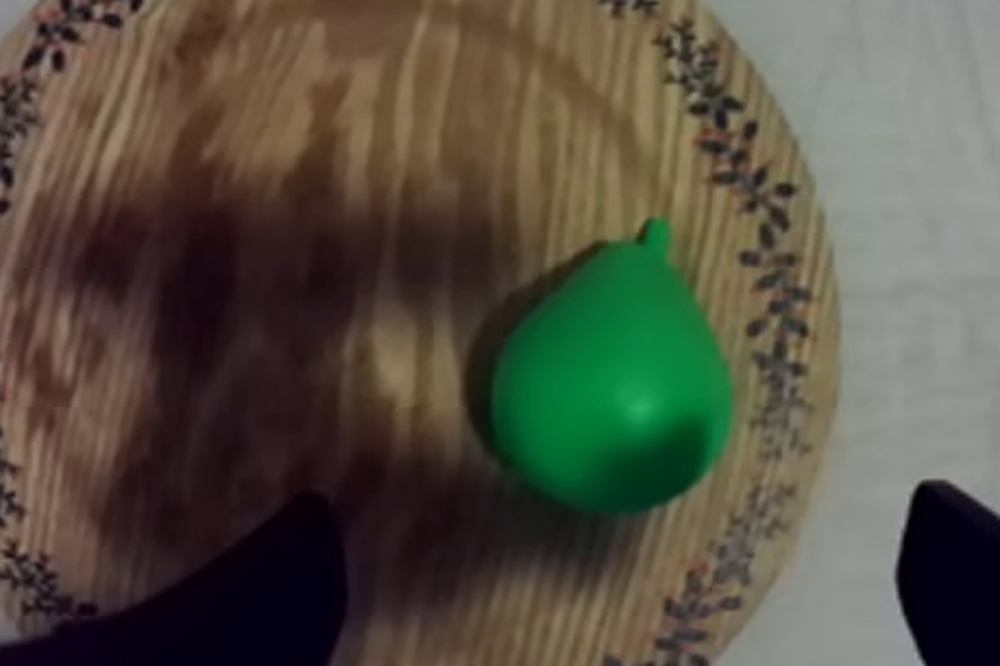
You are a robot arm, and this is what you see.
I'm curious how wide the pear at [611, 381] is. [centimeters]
roughly 7.4 cm
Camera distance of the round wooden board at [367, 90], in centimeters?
Roughly 28.6 cm.
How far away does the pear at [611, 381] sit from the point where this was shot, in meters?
Its depth is about 0.238 m.
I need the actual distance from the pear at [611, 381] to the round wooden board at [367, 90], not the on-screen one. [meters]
Best guess: 0.137 m.
